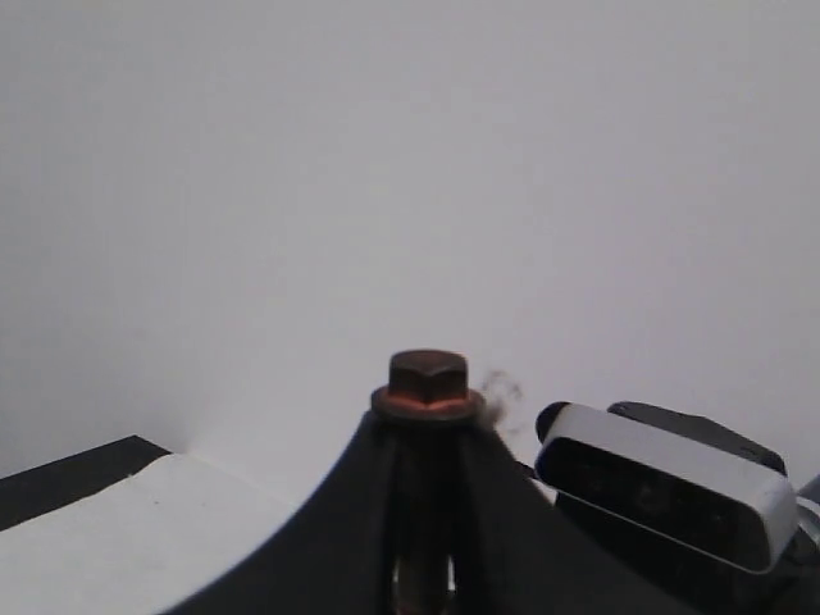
For my lab report, what is the width of the bolt located at (427, 385), in inches? Format: JSON Answer: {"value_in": 0.5}
